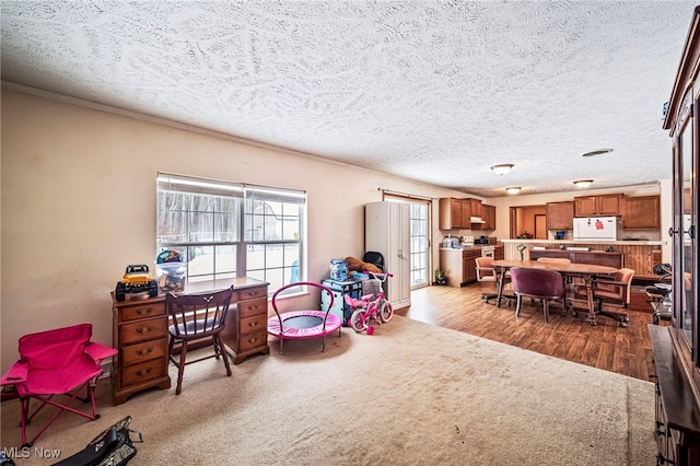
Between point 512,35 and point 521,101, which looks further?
point 521,101

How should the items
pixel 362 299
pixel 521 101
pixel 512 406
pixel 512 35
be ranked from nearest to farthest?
pixel 512 35, pixel 512 406, pixel 521 101, pixel 362 299

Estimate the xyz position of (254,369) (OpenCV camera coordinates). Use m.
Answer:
(-0.91, 1.30, 2.66)

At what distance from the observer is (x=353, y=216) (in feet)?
15.8

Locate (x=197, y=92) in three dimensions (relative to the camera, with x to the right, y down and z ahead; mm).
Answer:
(-1275, -1174, 2328)

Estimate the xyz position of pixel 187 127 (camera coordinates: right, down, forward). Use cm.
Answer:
(-176, -115, 303)

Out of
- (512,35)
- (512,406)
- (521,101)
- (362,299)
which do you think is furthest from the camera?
(362,299)

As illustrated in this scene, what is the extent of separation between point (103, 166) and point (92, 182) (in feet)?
0.55

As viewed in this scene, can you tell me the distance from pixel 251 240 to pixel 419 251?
433 cm

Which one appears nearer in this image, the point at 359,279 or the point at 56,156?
the point at 56,156

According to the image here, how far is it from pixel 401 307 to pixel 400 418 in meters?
2.92

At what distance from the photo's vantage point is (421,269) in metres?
6.80

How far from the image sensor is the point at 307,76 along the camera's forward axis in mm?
2080

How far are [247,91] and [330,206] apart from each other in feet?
7.68

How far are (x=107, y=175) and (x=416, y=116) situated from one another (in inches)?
118

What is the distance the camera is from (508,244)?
7.95 meters

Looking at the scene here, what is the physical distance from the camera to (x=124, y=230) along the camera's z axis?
8.78ft

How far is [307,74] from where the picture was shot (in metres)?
2.06

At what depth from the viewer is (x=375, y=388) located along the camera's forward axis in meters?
2.31

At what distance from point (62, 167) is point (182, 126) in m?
1.07

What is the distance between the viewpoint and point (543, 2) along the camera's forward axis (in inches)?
55.1

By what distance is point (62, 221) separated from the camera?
2.38 m

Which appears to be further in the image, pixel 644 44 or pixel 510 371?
pixel 510 371
